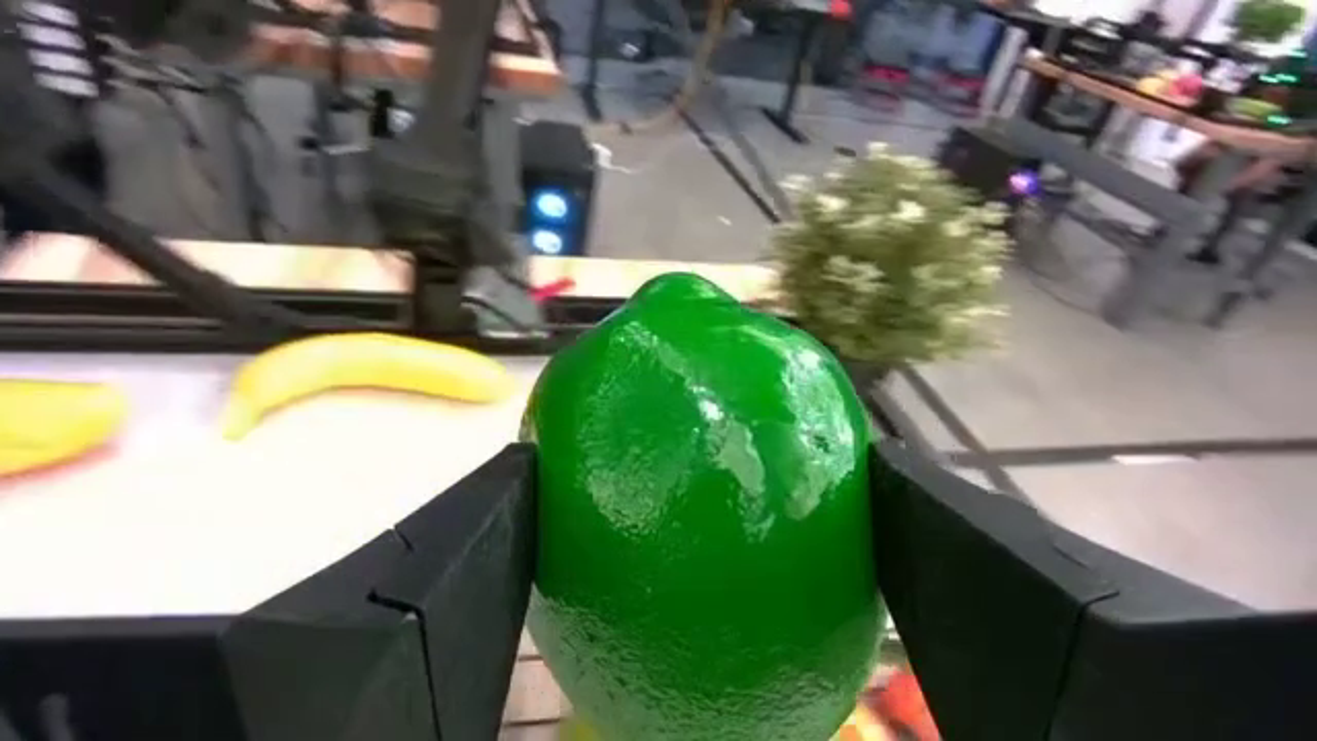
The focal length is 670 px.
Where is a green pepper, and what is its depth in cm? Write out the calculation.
Position in the image: (706, 616)
Edge pixels: (540, 514), (867, 503)
Apparent span = sqrt((867 - 540)^2 + (514 - 503)^2) = 327 px
Actual span: about 4.7 cm
Depth = focal length * actual span / apparent span = 670 * 4.7 / 327 = 9.6 cm
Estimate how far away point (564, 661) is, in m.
0.10
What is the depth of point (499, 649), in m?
0.08
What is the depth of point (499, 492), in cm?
8.6
